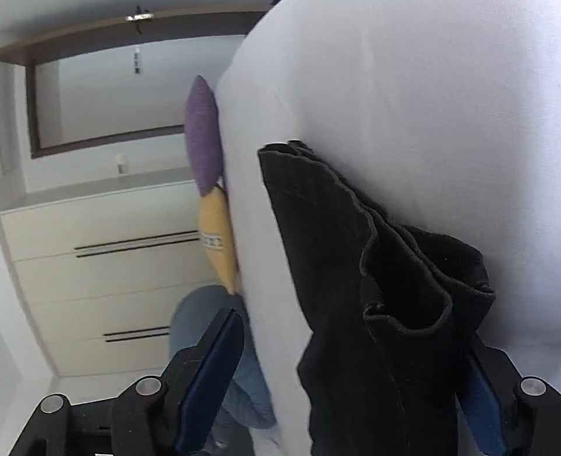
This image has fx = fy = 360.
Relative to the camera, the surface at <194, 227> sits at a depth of 2.65 m.
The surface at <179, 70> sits 3.34 m from the camera.
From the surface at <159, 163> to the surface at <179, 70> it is 1.15 m.
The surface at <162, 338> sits 2.84 m from the camera.
